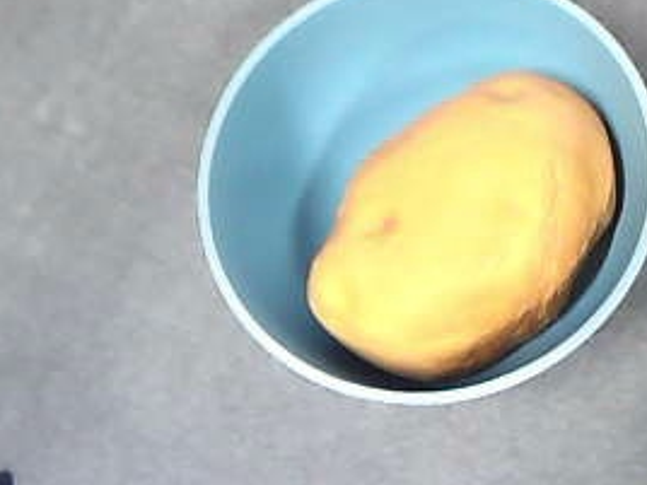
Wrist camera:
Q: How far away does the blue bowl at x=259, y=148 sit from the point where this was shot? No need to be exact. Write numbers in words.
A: thirty-one centimetres
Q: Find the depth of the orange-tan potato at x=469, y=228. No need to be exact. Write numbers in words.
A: twenty-seven centimetres
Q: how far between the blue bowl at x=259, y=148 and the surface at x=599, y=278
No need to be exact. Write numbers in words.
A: ten centimetres
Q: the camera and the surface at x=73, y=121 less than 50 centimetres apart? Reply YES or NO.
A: YES
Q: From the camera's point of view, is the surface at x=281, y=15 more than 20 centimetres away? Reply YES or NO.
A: YES
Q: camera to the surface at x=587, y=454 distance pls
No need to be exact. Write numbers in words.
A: thirty-one centimetres
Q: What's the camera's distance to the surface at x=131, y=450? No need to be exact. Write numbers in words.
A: thirty-three centimetres
